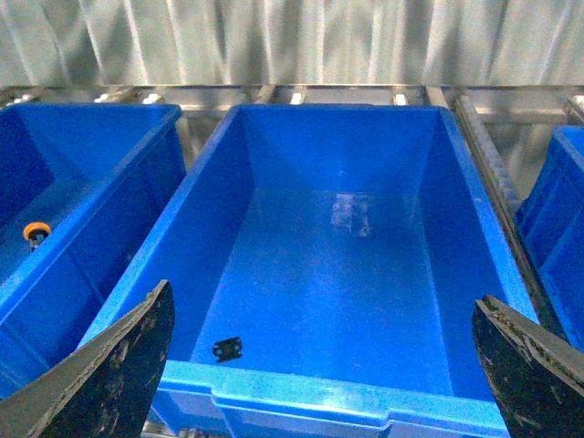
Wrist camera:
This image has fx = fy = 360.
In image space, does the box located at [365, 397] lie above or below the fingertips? below
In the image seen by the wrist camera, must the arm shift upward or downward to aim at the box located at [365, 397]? down
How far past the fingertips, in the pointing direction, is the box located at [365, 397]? 0.072 metres
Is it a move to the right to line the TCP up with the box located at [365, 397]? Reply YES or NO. YES
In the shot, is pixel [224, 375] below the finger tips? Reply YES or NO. YES
